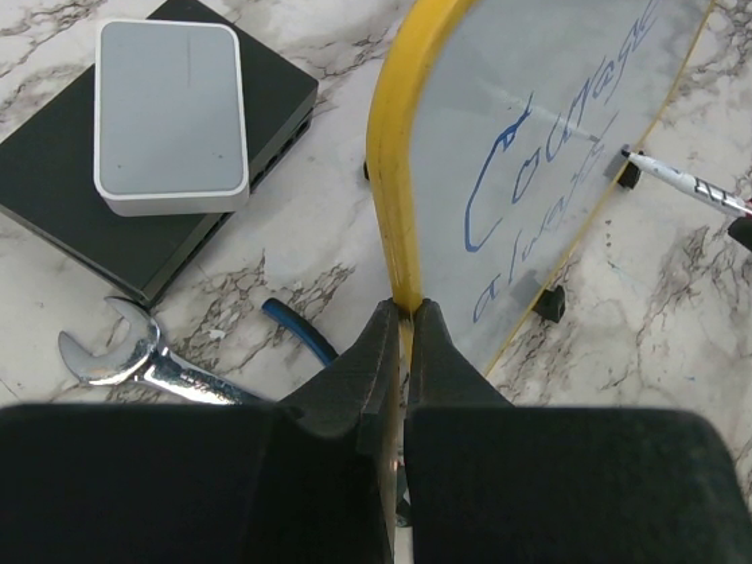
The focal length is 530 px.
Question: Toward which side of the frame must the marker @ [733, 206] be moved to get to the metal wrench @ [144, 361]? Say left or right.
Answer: left

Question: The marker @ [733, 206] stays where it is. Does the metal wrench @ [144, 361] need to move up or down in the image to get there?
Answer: up

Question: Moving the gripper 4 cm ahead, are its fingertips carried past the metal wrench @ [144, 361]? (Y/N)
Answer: N

